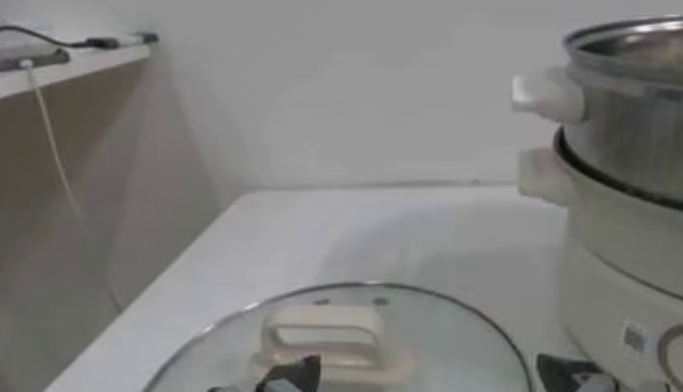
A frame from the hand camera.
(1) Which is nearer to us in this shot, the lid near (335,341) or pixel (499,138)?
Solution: the lid near (335,341)
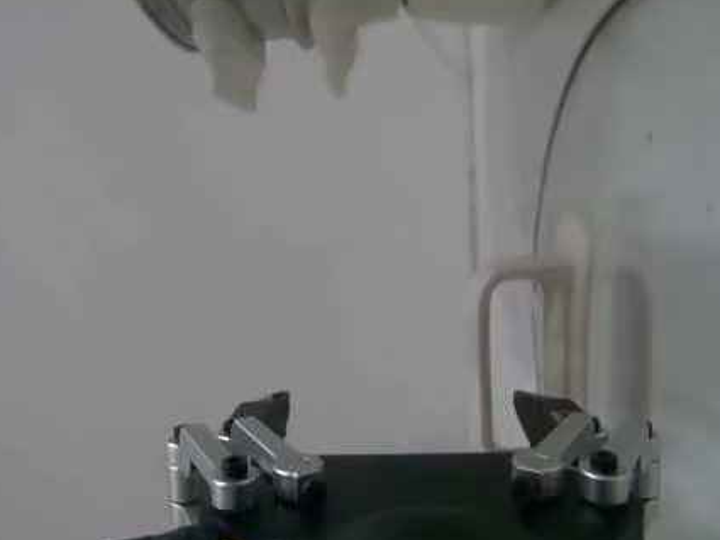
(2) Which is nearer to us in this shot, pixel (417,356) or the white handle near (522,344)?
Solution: the white handle near (522,344)
